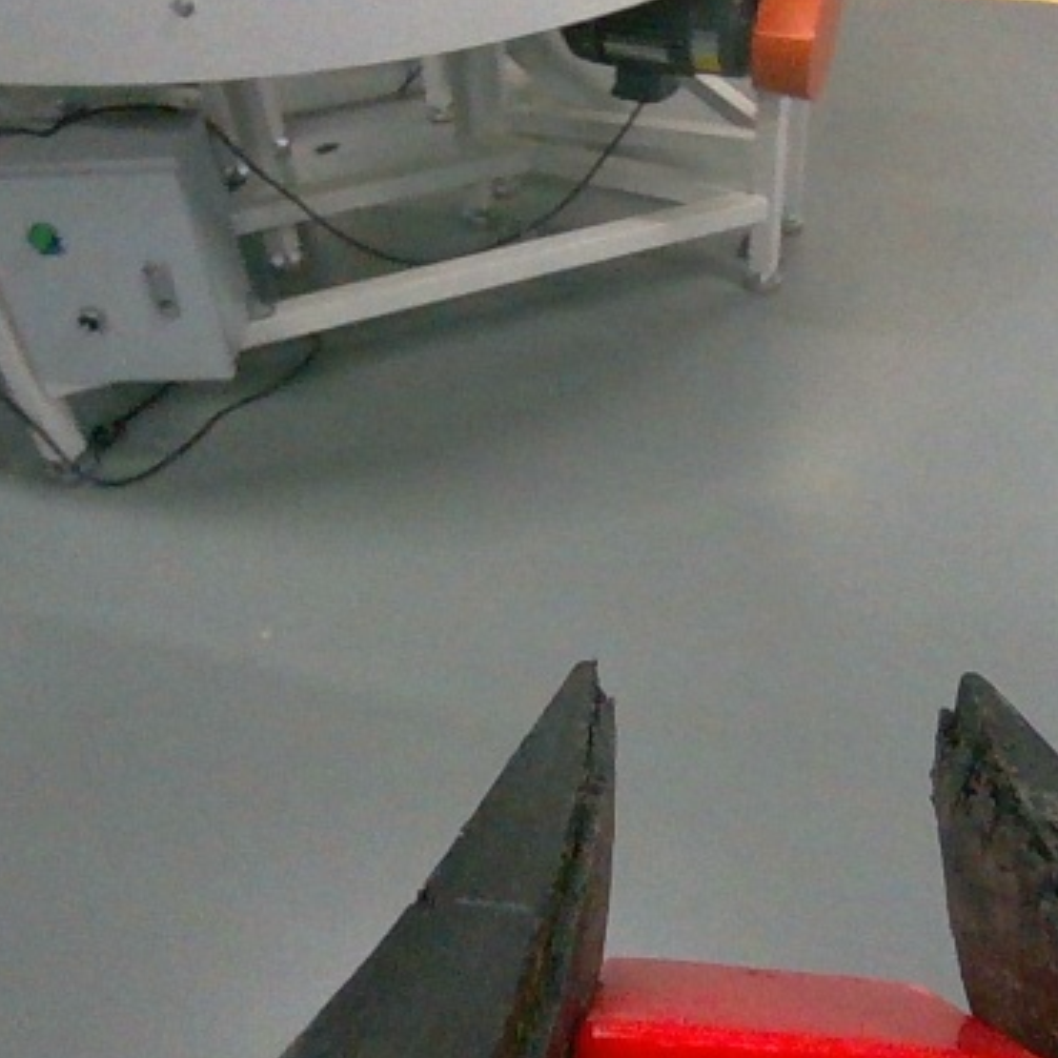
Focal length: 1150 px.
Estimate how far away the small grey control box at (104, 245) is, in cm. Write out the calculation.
Real size ≈ 32.1 cm
Edges: (76, 124), (135, 378)
Size in the image = √((135 − 76)² + (378 − 124)²) = 261 px
Depth = focal length × real size ÷ size in the image = 1150 × 32.1 ÷ 261 = 141.4 cm
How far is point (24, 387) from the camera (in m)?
1.483
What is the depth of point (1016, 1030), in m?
0.079
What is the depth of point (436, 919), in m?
0.070
